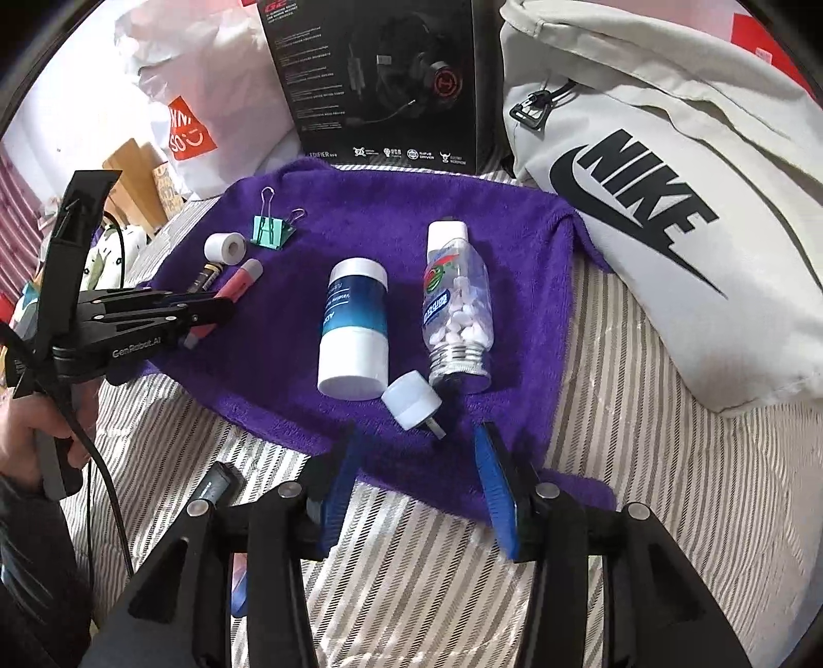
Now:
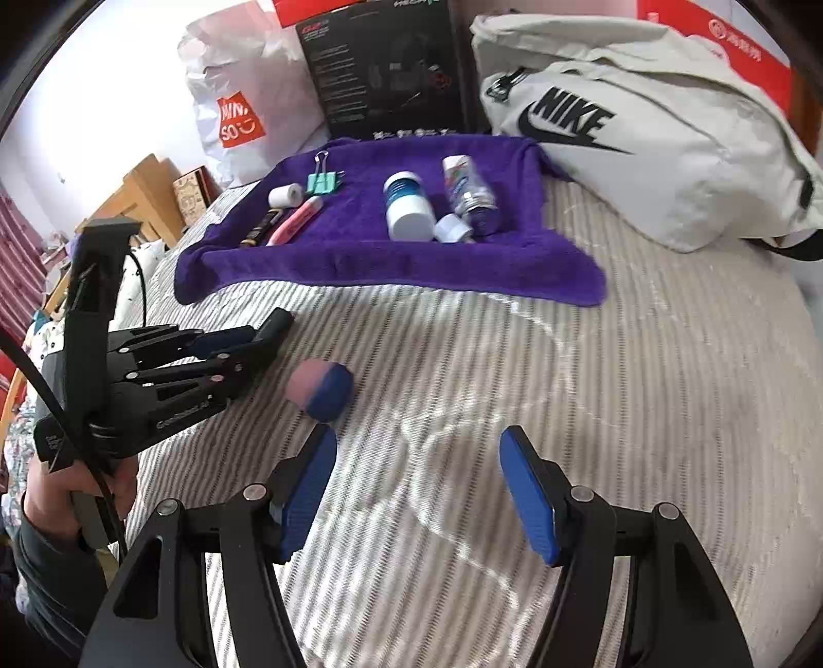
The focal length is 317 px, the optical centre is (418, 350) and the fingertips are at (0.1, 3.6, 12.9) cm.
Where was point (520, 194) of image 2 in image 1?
[535, 307]
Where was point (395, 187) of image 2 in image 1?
[338, 294]
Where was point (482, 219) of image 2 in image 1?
[463, 380]
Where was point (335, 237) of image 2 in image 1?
[267, 340]
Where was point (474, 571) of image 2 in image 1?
out of view
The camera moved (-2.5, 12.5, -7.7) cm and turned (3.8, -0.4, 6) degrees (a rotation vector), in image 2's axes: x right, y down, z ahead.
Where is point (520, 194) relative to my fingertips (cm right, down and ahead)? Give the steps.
In image 1: (535, 307)
Lens distortion: too large to triangulate
Estimated depth ≈ 25.7 cm
Right of the camera ≈ 9.4 cm
Down from the camera ≈ -14.4 cm
From the fingertips = (right, down, depth) - fingertips = (9.4, -14.4, 25.7) - (0.1, 3.6, 12.9) = (9.3, -18.0, 12.8) cm
Would closing now pinch that exact spot? no
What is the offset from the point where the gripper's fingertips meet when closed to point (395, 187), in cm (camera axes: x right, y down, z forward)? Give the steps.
In image 1: (338, 294)
Lens distortion: too large to triangulate
Estimated depth ≈ 24.3 cm
Right of the camera ≈ -1.9 cm
Down from the camera ≈ -13.7 cm
From the fingertips = (right, down, depth) - fingertips = (-1.9, -13.7, 24.3) - (0.1, 3.6, 12.9) = (-2.0, -17.3, 11.4) cm
Would closing now pinch that exact spot? no
